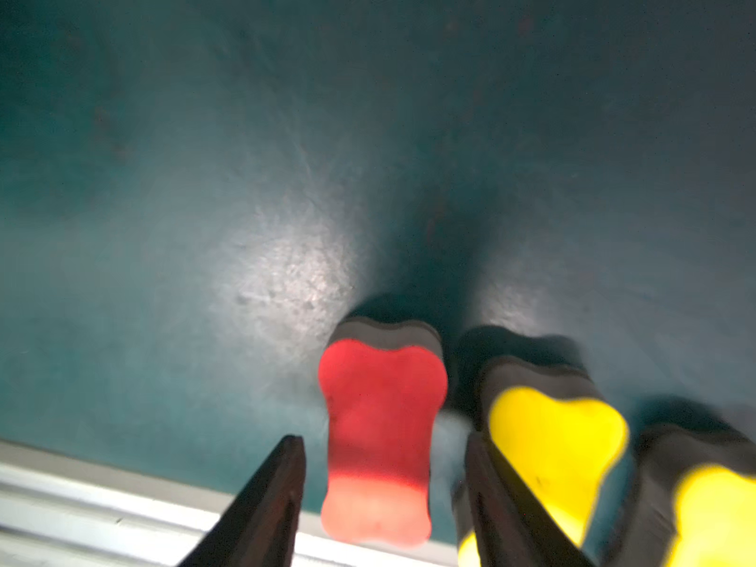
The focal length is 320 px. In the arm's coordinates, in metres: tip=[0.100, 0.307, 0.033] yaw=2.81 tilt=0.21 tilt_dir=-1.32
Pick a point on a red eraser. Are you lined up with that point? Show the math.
Red eraser: pixel (380, 431)
Where the gripper would land: (389, 452)
Error right in the picture ≈ -0.004 m
Error up in the picture ≈ 0.007 m
Picture right, in the arm's axes = (cos(yaw), sin(yaw)) = (cos(2.81), sin(2.81)) = (-0.946, 0.326)
Picture up, in the arm's axes = (-sin(yaw), cos(yaw)) = (-0.326, -0.946)
Move = error right × picture right + error up × picture up = -0.004 × (-0.946, 0.326) + 0.007 × (-0.326, -0.946) = (0.002, -0.008) m
Target = tip + move = (0.100, 0.307) + (0.002, -0.008) = (0.102, 0.299) m
Distance to move = √(0.002² + (-0.008)²) = 0.008 m
Lined up (within 0.02 m)? 0.008 < 0.02, so yes
